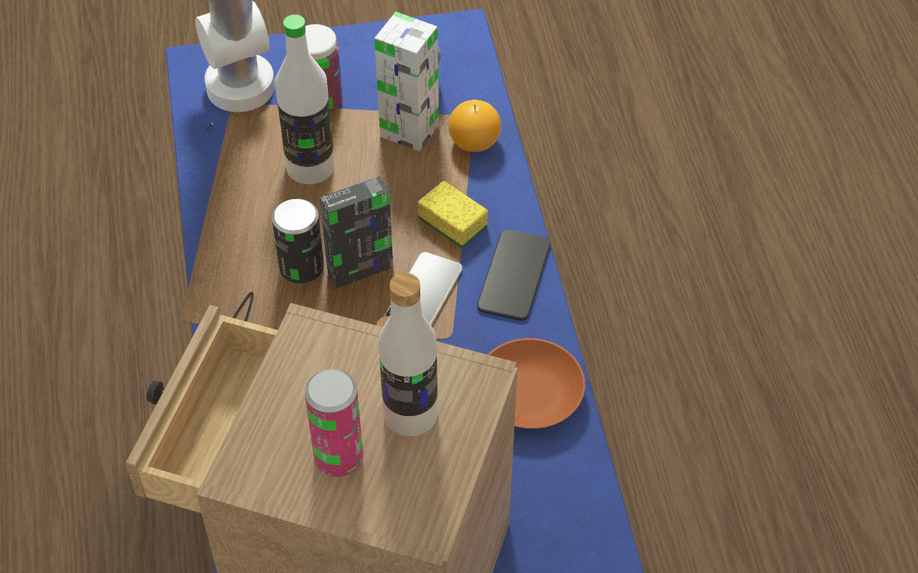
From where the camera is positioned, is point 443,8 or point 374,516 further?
point 443,8

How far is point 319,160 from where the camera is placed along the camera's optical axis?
2334 millimetres

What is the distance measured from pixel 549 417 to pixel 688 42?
71.10 inches

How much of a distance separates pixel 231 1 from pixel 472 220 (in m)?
0.485

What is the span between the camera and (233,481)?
1631 mm

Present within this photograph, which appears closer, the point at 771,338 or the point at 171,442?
the point at 171,442

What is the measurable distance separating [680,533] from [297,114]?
45.03 inches

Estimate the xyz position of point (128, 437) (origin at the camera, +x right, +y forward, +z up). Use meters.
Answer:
(-0.646, 2.986, -0.296)

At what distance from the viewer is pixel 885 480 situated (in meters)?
2.928

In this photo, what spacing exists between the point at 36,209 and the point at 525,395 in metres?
1.622

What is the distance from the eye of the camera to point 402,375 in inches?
62.00

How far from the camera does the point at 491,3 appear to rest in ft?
12.331

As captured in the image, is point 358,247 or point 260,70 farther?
point 260,70

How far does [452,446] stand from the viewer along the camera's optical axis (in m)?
1.658

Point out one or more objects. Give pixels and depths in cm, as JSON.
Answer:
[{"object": "bowl", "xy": [543, 381], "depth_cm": 213.8}]

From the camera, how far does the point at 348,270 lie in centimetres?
222.3

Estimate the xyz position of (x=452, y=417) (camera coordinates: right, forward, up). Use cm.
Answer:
(-0.7, 168.1, -14.4)

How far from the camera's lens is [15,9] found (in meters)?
3.744
